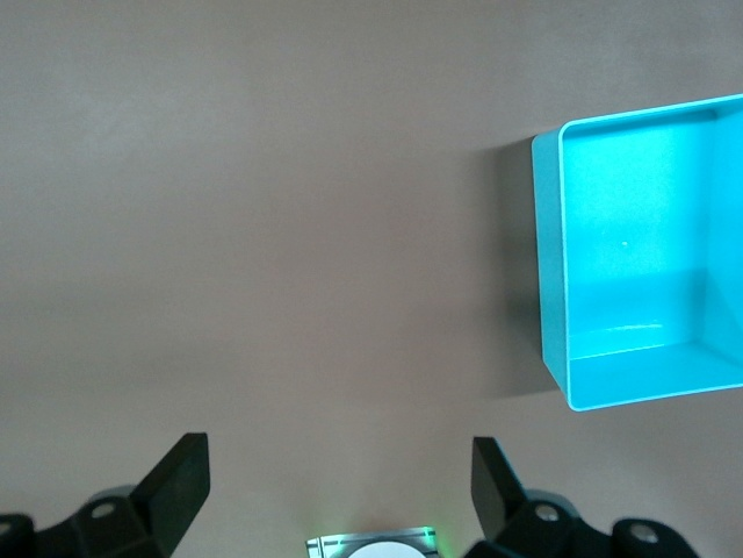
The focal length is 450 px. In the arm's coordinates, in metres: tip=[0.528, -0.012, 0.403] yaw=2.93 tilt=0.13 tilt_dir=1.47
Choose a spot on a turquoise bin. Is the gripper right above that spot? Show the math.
Turquoise bin: pixel (555, 267)
Where the gripper would land: (357, 247)
Error right in the picture: about 0.228 m
Error up in the picture: about -0.017 m
Picture right, in the arm's axes = (cos(yaw), sin(yaw)) = (cos(2.93), sin(2.93)) = (-0.978, 0.210)
Picture up, in the arm's axes = (-sin(yaw), cos(yaw)) = (-0.210, -0.978)
Move = error right * picture right + error up * picture up = 0.228 * (-0.978, 0.210) + (-0.017) * (-0.210, -0.978) = (-0.219, 0.065) m
Goal = tip + move = (0.528, -0.012) + (-0.219, 0.065) = (0.309, 0.053) m
Distance to move = sqrt((-0.219)^2 + 0.065^2) = 0.228 m
Lined up (within 0.02 m)? 0.228 >= 0.02, so no
